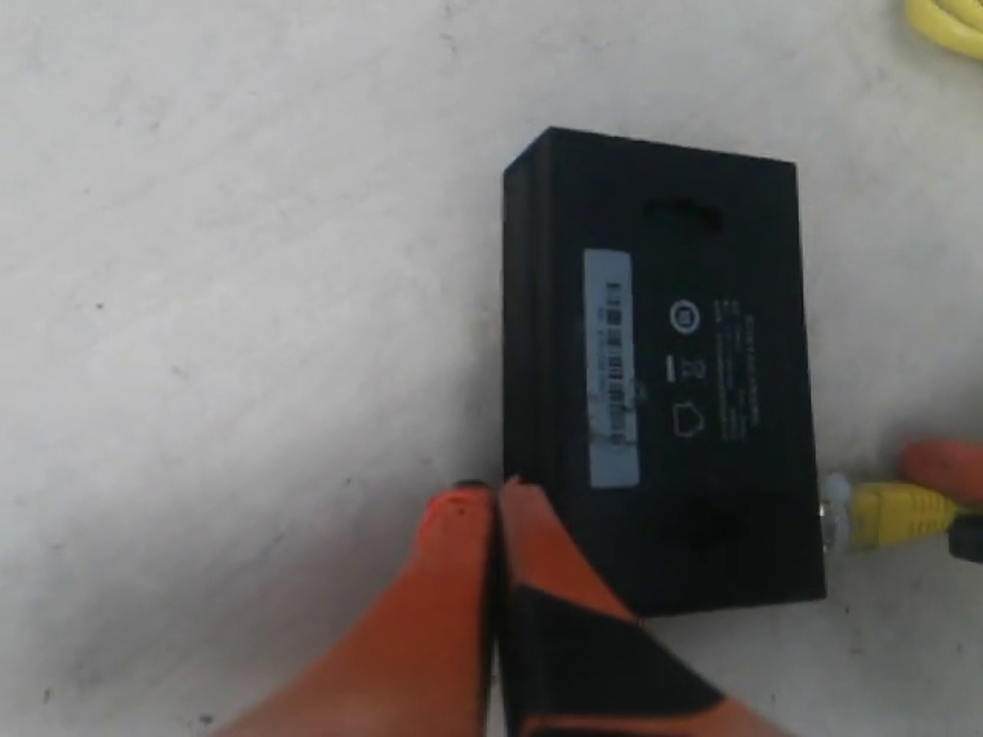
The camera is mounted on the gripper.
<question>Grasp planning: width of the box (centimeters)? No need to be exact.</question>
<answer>About 6 centimetres.</answer>
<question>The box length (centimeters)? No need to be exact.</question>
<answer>I make the box about 8 centimetres.</answer>
